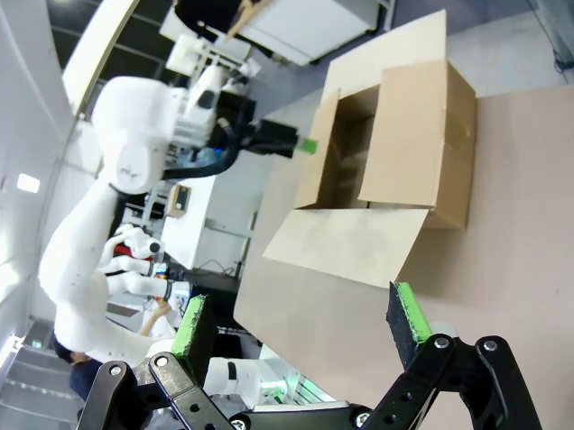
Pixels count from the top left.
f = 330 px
Depth-wise, the surface at 79,22 or the surface at 325,65: which comes first? The surface at 325,65
Depth estimate for the surface at 448,19, please. 1.55 m
Let me know the depth of the surface at 31,96. 2.32 m
how far is the surface at 34,343 from the surface at 448,19 in real life 5.12 m
Kindly provide the distance between the surface at 31,96 and the surface at 80,160. 2.17 m
Can you tell how far the surface at 34,343 is from the camera? 2.99 m
